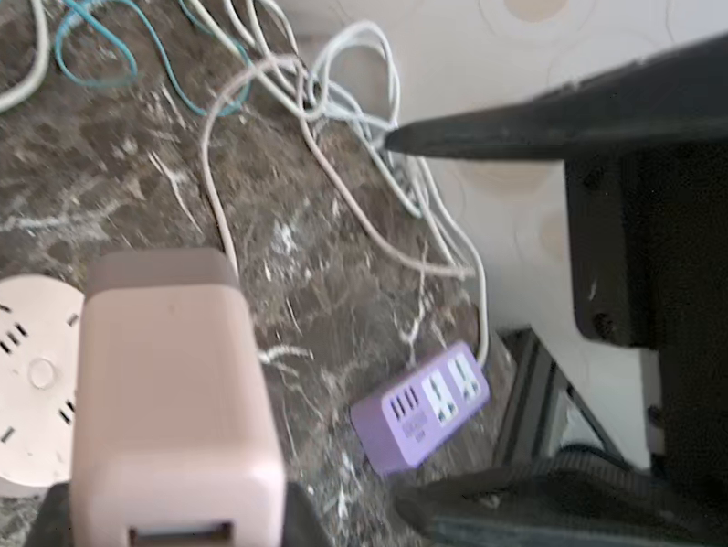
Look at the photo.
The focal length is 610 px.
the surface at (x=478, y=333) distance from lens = 724 mm
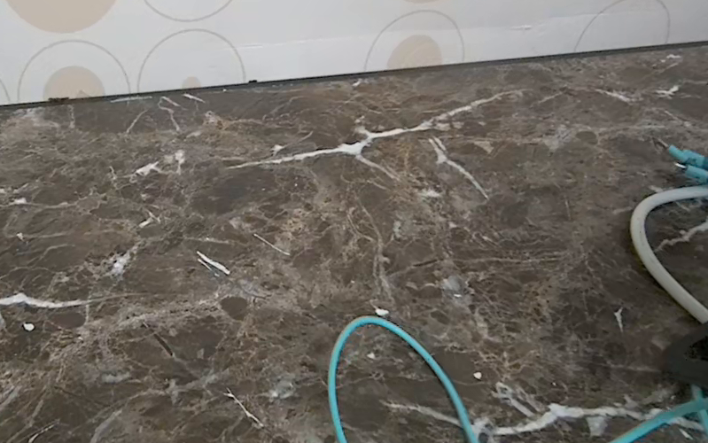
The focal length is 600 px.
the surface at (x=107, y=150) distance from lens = 428 mm
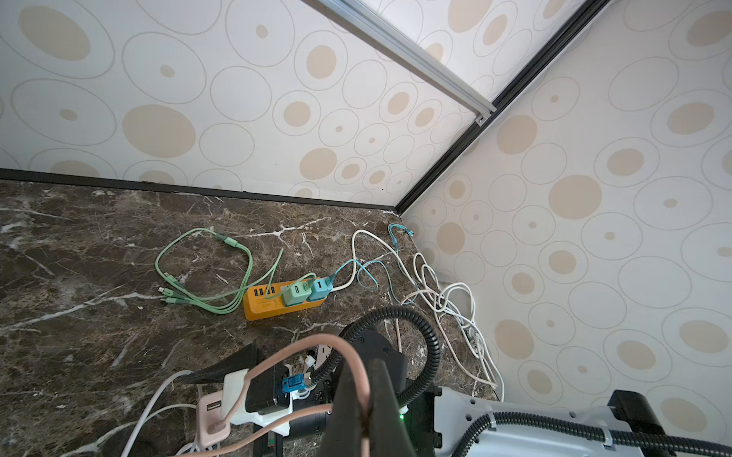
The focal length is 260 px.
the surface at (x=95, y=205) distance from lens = 425 mm
